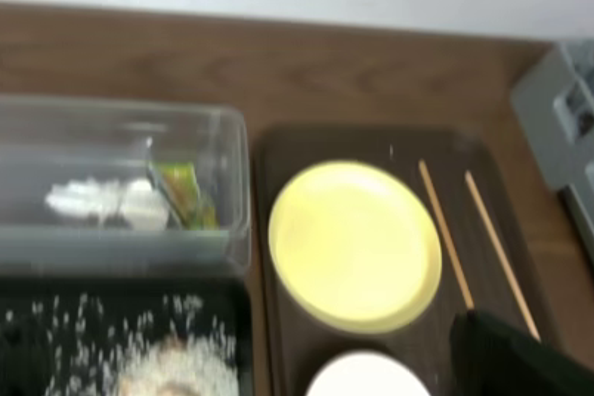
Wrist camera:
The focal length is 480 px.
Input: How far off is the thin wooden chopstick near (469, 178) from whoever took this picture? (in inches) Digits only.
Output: 22.8
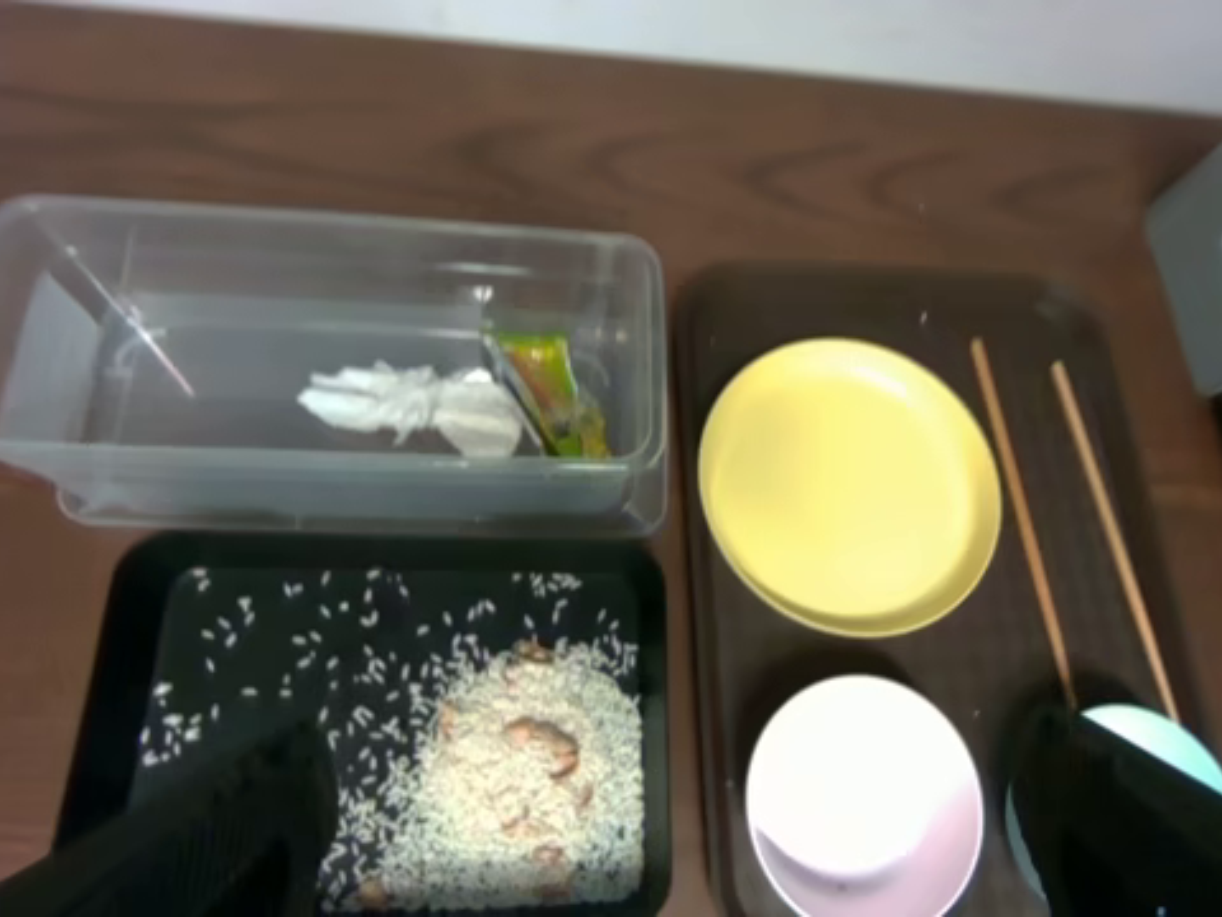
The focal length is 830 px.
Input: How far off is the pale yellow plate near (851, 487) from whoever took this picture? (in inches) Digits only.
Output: 19.9
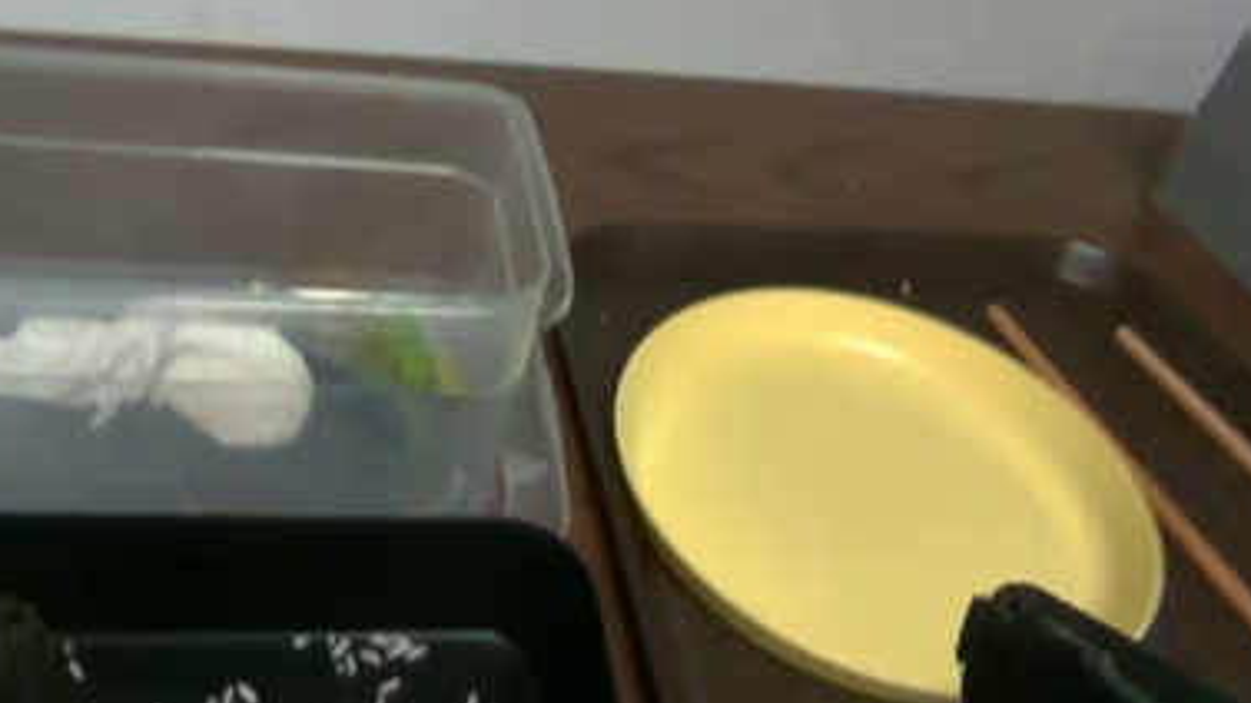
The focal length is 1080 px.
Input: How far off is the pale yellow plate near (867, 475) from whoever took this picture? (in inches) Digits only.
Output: 15.3
